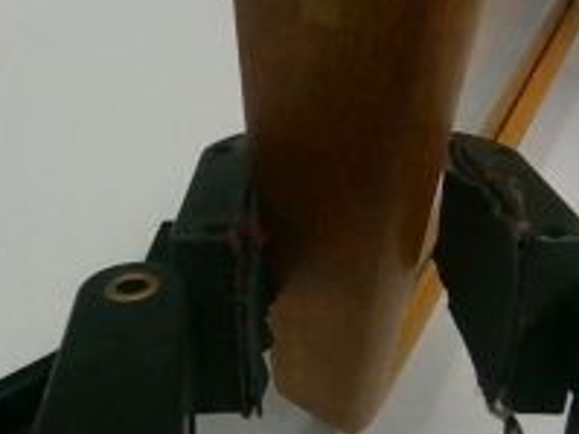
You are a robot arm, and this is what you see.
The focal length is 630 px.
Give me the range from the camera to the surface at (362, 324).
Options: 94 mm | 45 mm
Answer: 94 mm
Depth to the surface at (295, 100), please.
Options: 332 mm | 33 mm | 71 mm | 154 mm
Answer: 71 mm
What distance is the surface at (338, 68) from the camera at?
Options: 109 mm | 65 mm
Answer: 65 mm
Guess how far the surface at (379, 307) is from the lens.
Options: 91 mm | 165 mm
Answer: 91 mm
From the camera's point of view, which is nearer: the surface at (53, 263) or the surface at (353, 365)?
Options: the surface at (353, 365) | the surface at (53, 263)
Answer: the surface at (353, 365)
